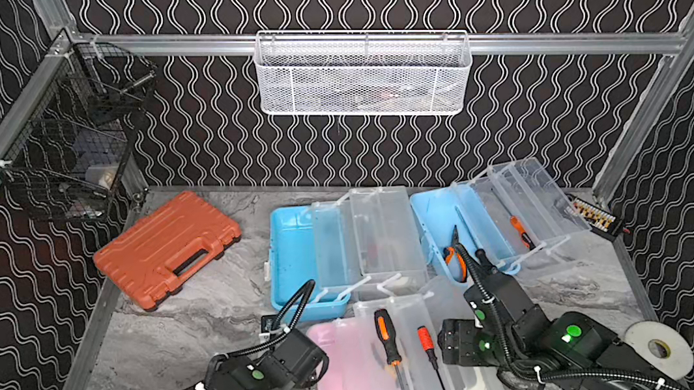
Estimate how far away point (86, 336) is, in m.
1.028
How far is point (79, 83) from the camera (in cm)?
95.3
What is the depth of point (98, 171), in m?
0.845
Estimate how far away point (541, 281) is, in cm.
105.6
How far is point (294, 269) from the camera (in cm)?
106.9
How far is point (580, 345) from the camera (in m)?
0.530
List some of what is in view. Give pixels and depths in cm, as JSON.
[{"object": "red plastic tool case", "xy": [152, 260], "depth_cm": 102.8}, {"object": "orange screwdriver in tray", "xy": [514, 221], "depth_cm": 103.2}, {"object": "white wire mesh basket", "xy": [343, 73], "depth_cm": 61.2}, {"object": "screwdriver bit holder box", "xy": [602, 221], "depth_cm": 113.6}, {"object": "black wire basket", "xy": [75, 139], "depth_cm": 92.2}]
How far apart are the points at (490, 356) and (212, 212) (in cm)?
71.3
